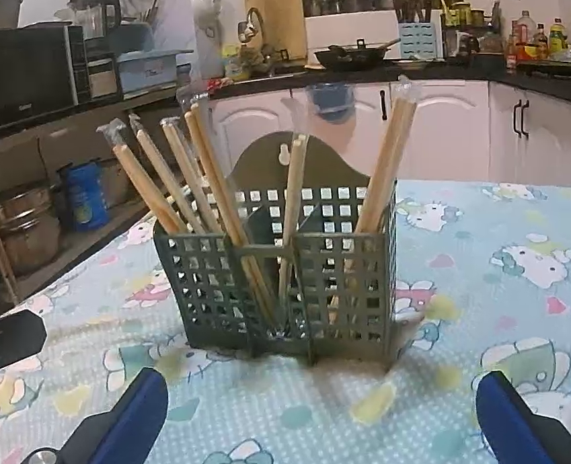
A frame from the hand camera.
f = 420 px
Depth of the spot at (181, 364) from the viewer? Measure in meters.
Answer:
0.320 m.
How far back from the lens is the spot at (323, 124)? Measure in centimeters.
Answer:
169.2 cm.
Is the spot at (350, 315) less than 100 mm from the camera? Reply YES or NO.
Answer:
NO.
